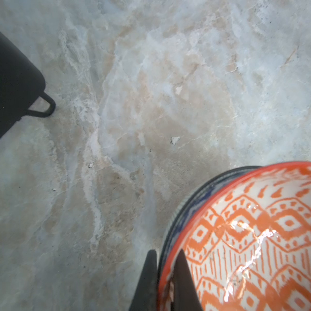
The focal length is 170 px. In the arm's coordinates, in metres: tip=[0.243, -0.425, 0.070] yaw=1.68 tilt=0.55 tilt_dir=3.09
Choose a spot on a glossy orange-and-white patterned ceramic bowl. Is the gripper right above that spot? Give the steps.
Glossy orange-and-white patterned ceramic bowl: pixel (296, 242)
Going straight down, the gripper lands at: (162, 259)
Offset right in the image ≈ 0.095 m
Offset up in the image ≈ -0.001 m
Image right, in the arm's axes = (cos(yaw), sin(yaw)) = (cos(1.68), sin(1.68)) = (-0.109, 0.994)
Image up, in the arm's axes = (-sin(yaw), cos(yaw)) = (-0.994, -0.109)
Move = offset right × image right + offset up × image up = 0.095 × (-0.109, 0.994) + (-0.001) × (-0.994, -0.109) = (-0.009, 0.095) m
Target = tip + move = (0.243, -0.425) + (-0.009, 0.095) = (0.234, -0.330) m
Distance to move = √((-0.009)² + 0.095²) = 0.095 m
Lined up (within 0.02 m)? 0.095 ≥ 0.02, so no
